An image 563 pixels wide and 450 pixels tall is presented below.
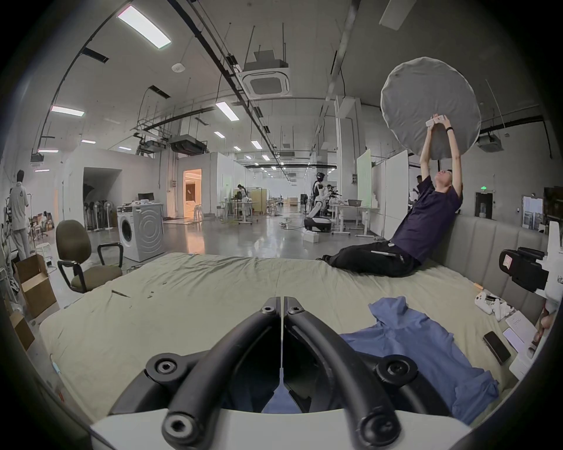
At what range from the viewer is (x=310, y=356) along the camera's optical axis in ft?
0.208

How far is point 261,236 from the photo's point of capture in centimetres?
398.9

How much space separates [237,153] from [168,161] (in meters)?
3.288

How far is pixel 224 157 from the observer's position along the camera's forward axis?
22.694 feet

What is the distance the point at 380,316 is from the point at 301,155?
7803 mm

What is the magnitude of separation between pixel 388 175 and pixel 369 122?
4147 millimetres

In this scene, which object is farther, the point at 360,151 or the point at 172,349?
the point at 360,151

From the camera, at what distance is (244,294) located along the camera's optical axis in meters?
0.646

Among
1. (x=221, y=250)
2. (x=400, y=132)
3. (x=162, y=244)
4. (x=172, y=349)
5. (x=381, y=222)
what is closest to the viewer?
(x=172, y=349)

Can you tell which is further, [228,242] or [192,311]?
[228,242]

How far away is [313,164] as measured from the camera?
703.8cm

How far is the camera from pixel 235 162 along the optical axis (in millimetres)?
7284

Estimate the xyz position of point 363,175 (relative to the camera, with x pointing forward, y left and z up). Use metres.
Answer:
(4.035, -2.209, 1.359)

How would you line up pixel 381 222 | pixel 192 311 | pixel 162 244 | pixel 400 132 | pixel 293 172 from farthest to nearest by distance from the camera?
pixel 293 172
pixel 381 222
pixel 162 244
pixel 400 132
pixel 192 311

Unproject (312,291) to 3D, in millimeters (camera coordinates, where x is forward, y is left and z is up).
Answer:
(680, -133, -285)

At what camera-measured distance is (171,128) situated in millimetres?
5361

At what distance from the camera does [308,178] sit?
7011 mm

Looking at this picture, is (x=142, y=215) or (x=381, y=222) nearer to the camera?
(x=142, y=215)

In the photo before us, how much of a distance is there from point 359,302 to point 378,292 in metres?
0.130

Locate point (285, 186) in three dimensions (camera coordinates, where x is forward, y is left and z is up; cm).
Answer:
(724.2, -15.0, 174.7)

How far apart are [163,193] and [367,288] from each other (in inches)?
313.57

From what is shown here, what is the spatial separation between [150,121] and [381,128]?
376.60 inches

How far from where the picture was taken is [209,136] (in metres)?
6.578
